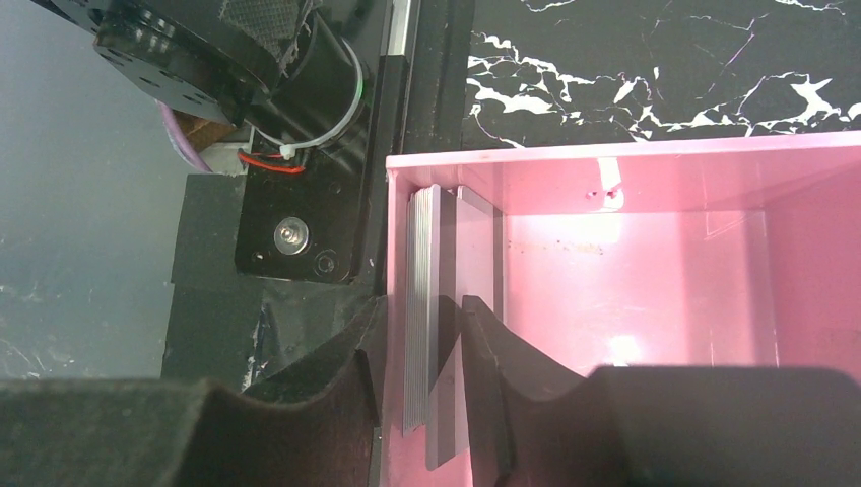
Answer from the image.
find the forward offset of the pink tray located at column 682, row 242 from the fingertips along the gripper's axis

4.0 cm

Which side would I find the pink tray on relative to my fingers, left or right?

Right

